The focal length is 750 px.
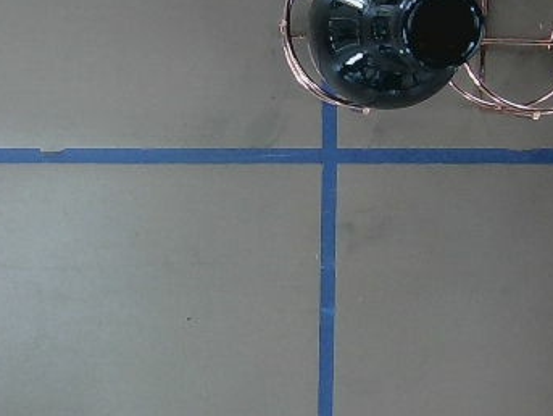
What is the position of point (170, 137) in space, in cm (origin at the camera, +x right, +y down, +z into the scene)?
(-7.0, -4.6, 48.7)

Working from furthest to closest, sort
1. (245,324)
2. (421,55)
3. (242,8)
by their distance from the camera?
1. (245,324)
2. (242,8)
3. (421,55)

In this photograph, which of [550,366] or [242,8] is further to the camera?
[550,366]

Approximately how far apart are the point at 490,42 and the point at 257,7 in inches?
5.95

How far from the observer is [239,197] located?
49.3 cm

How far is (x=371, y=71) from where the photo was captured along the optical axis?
1.025ft

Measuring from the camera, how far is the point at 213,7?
0.475 meters

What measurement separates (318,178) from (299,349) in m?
0.115

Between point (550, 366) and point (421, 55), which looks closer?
point (421, 55)

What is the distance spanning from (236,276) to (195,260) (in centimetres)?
2.9

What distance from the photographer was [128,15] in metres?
0.475

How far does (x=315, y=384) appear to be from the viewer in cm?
51.2

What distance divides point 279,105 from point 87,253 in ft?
0.526

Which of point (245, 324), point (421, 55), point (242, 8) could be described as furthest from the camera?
point (245, 324)

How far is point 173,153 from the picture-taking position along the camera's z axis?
489 mm

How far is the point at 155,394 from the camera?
512 mm

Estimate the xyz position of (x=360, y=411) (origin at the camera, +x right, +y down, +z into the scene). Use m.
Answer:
(0.056, 0.137, 0.515)

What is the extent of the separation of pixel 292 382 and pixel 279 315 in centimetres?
4.7

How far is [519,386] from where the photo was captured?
0.512 metres

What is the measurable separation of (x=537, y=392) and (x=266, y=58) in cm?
28.7

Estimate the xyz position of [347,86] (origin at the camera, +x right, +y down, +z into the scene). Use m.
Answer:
(0.031, -0.053, 0.326)

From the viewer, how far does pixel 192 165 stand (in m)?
0.490
